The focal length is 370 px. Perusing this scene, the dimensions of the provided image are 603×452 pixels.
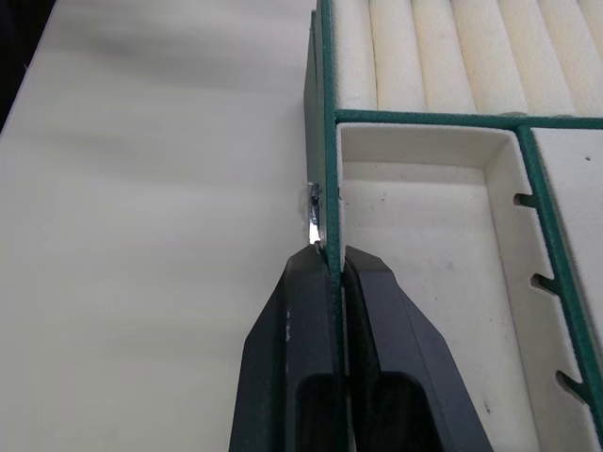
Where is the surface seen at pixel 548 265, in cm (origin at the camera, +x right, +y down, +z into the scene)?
(6.7, 1.0, 9.8)

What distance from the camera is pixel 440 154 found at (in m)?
0.123

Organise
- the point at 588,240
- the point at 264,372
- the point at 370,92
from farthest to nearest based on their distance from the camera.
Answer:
the point at 370,92, the point at 588,240, the point at 264,372

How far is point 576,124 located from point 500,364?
0.266 feet

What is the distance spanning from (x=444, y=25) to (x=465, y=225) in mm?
77

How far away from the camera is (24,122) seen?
208 mm

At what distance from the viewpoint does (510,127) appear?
0.381 ft

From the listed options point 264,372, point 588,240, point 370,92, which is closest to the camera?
point 264,372

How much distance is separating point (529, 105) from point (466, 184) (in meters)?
0.034

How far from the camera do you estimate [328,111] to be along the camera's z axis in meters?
0.110

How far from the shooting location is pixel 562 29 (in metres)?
0.138

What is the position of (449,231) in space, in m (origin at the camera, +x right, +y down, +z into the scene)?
(0.049, 0.002, 0.120)

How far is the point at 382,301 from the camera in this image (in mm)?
68

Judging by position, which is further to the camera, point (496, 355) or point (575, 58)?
point (575, 58)

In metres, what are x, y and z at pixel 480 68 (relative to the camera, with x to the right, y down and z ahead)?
(0.064, -0.056, 0.130)

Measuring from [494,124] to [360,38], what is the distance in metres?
0.054

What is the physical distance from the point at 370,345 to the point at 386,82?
0.094m

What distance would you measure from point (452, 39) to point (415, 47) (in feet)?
0.052

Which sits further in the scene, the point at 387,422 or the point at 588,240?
the point at 588,240

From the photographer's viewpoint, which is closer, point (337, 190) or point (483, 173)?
point (337, 190)

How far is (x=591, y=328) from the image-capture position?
89 mm

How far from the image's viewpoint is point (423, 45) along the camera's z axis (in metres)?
0.133

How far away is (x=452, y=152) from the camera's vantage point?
0.399ft
